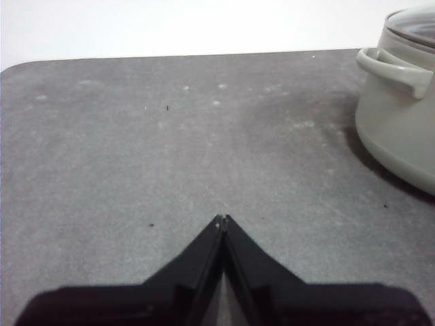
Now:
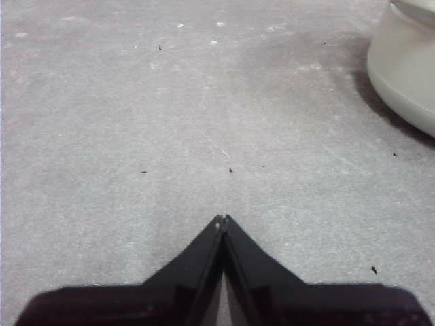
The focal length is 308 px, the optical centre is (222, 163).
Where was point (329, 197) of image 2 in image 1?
[325, 248]
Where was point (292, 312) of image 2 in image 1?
on the gripper
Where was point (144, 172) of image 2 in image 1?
[152, 225]
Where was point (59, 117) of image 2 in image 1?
[75, 173]
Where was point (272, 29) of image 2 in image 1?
[269, 90]
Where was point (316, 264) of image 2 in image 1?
hidden
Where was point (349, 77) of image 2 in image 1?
[341, 133]
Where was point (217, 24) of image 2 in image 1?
[219, 86]
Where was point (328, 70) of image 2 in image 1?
[321, 127]
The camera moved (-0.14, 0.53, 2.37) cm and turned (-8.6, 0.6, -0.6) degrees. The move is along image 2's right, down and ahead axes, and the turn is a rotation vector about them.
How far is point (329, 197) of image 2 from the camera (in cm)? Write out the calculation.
Same point in image 1: (325, 248)
Lens distortion: small
Without the rotation = (325, 248) rotated by (8.6, -0.6, 0.6) degrees = (318, 201)
Parallax in x = 318 - 329 = -11 px
Pixels from centre = 318 - 222 = 96 px
Depth = (focal length * move right - pixels from centre * move ahead) / parallax = (308 * (-0.14) - 96 * 2.37) / (-11) = (-43.12 - 227.52) / (-11) = -270.64 / (-11) = 24.6 cm
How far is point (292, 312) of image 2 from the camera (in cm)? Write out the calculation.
Same point in image 1: it moves with the camera, so can't triangulate
Depth ~ 5.2 cm
